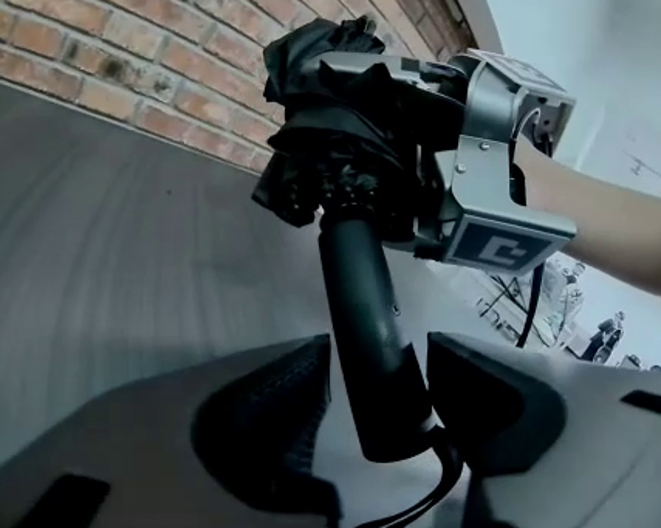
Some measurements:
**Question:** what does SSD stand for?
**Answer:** Solid-state drive

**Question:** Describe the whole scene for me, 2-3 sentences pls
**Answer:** A black folded umbrella is held above a grey surface, with its handle between the two dark-padded jaws at the bottom of the frame. A metal gripper device with a black and white marker on it holds the folded canopy, and a bare forearm reaches in from the right. There's a brick wall at the upper left and a pale, cluttered background on the right.

**Question:** Let me know the depth of pixel [446, 177]. (in centimeters) Leave out the unit.
**Answer:** 9.1

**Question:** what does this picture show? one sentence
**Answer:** A wrist-camera view of a folded black umbrella with its handle between two gripper jaws, while another gripper device holds its canopy.

**Question:** What's the camera's distance to the crumpled fabric at pixel [341, 129]? (in centimeters) Leave out the unit.
**Answer:** 9.3

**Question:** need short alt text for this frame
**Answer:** Folded black umbrella between two grippers

**Question:** If you measured from the camera, how much farther would pixel [551, 288] be than pixel [257, 325]? (in centimeters) Leave out the unit.
**Answer:** 57.0

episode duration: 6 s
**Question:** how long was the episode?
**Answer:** 6 s

